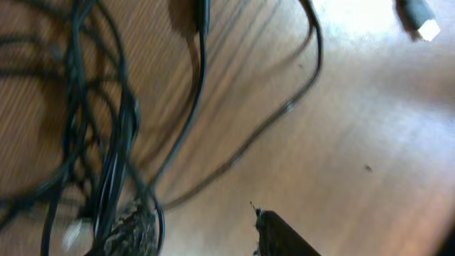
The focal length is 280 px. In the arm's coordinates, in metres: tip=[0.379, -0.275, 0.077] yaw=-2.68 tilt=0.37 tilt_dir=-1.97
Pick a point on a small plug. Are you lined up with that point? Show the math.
Small plug: pixel (418, 16)
Where the gripper would land: (172, 150)
Error right in the image ≈ 0.196 m
Error up in the image ≈ 0.093 m
Image right, in the arm's axes = (cos(yaw), sin(yaw)) = (cos(-2.68), sin(-2.68)) = (-0.895, -0.445)
Image up, in the arm's axes = (-sin(yaw), cos(yaw)) = (0.445, -0.895)
Move = error right × image right + error up × image up = 0.196 × (-0.895, -0.445) + 0.093 × (0.445, -0.895) = (-0.134, -0.170) m
Target = tip + move = (0.379, -0.275) + (-0.134, -0.170) = (0.245, -0.445) m
Length of the move = √((-0.134)² + (-0.170)²) = 0.216 m
Lined up (within 0.02 m)? 0.216 ≥ 0.02, so no
